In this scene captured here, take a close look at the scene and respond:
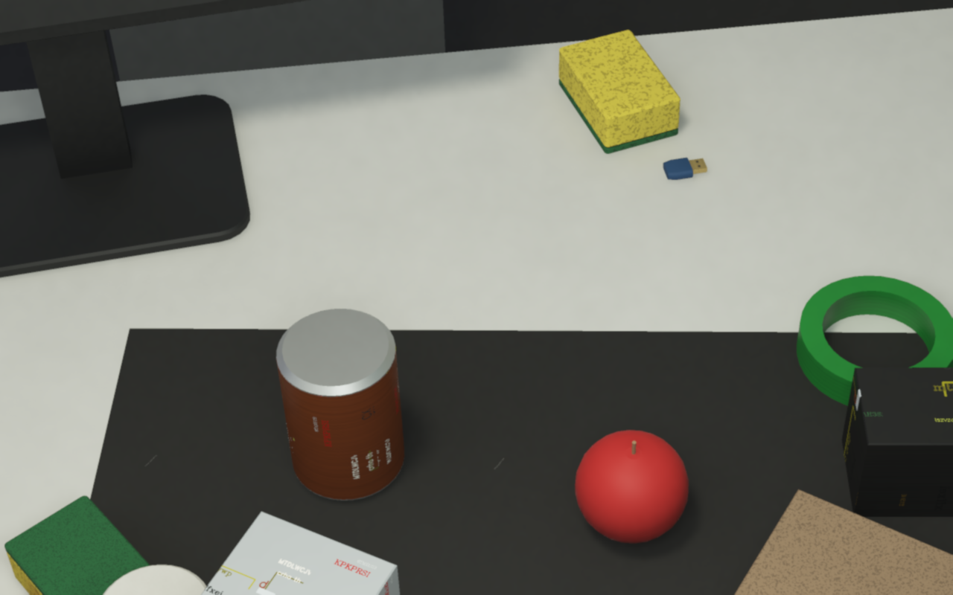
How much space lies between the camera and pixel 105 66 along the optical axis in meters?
1.330

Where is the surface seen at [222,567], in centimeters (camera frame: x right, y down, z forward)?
(-12.8, 13.6, 91.4)

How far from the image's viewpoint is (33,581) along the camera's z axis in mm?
1098

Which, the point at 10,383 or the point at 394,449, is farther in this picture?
the point at 10,383

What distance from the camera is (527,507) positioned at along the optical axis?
46.06 inches

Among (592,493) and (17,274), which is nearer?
(592,493)

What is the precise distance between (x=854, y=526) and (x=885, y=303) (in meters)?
0.236

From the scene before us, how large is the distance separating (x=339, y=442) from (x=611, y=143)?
1.291 feet

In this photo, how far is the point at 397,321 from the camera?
1.291 metres

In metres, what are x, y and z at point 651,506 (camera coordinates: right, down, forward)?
(0.107, 0.127, 1.105)

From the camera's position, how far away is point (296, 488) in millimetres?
1186

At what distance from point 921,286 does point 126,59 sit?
1379 millimetres

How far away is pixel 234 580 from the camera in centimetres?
90.8

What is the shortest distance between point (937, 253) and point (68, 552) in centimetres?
65.1

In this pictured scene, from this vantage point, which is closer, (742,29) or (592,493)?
(592,493)

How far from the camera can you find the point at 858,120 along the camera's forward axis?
1.434 m

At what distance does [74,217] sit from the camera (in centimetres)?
136.3

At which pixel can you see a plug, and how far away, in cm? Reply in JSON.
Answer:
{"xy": [683, 168], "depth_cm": 138.7}
